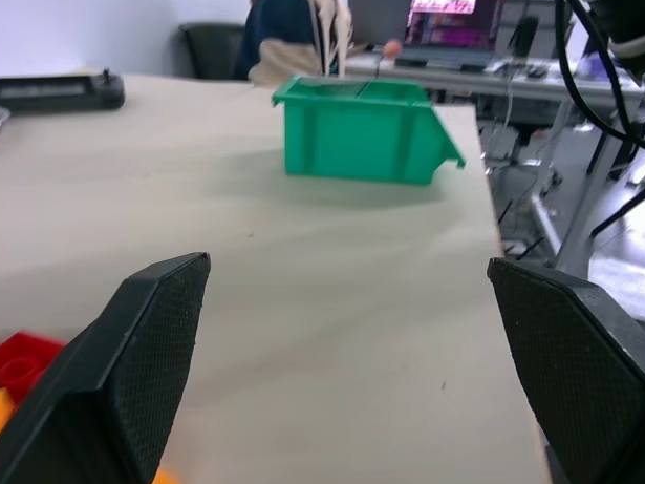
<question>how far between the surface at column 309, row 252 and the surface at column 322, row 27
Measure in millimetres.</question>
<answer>785 millimetres</answer>
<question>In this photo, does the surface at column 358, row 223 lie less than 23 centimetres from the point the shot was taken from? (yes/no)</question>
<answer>no</answer>
